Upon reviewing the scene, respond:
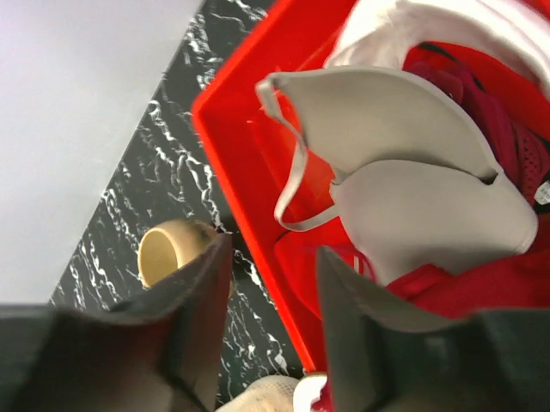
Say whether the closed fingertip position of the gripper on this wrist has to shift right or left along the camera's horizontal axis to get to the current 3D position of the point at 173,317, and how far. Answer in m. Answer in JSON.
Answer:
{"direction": "left", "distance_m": 0.021}

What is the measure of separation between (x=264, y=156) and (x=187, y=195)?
16.3cm

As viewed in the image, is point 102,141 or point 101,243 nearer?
point 102,141

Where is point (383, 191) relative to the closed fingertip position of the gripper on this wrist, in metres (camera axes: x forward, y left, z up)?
(0.074, -0.072, 0.031)

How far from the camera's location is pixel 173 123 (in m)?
0.525

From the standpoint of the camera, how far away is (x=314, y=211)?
0.366m

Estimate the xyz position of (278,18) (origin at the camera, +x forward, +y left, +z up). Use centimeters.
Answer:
(30.7, 0.0, 17.6)

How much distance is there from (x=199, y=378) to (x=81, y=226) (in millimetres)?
724

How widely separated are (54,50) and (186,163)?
0.214m

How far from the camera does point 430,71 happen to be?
0.216 m

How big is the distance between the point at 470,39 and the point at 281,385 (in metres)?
0.384

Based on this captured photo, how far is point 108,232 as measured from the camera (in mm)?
656

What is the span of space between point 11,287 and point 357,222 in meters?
0.814

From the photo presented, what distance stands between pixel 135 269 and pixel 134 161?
194mm

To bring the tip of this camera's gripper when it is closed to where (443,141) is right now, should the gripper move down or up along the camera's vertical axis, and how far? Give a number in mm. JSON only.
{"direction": "up", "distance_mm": 58}

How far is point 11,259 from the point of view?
66.3 centimetres

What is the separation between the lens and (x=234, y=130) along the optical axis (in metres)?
0.399

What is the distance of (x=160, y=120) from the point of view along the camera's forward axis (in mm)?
544

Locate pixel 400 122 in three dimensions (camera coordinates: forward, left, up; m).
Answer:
(0.199, -0.073, 0.052)

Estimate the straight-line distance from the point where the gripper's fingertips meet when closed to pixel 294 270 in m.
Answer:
0.181

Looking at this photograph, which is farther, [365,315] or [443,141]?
[443,141]

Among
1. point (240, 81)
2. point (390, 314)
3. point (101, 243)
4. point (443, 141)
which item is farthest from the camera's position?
point (101, 243)

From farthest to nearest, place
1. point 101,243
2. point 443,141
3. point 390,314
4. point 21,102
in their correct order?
point 101,243 → point 21,102 → point 443,141 → point 390,314

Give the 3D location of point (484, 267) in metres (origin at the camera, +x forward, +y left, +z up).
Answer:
(0.194, -0.120, -0.034)

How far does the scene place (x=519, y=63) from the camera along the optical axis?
7.79 inches

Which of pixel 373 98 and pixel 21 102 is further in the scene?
pixel 21 102

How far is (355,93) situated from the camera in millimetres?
207
